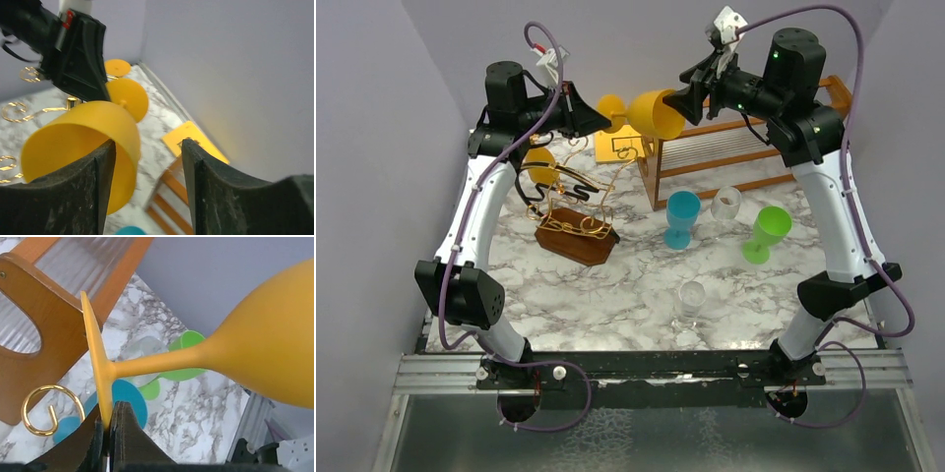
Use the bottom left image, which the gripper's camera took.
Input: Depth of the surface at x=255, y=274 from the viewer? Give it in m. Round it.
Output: 0.79m
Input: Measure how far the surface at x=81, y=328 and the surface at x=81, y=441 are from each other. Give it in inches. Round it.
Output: 8in
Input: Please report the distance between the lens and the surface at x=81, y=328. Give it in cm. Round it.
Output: 28cm
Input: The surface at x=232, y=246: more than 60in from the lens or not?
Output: no
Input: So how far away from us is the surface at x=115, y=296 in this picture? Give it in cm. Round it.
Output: 32cm
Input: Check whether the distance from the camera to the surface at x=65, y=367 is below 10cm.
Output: no
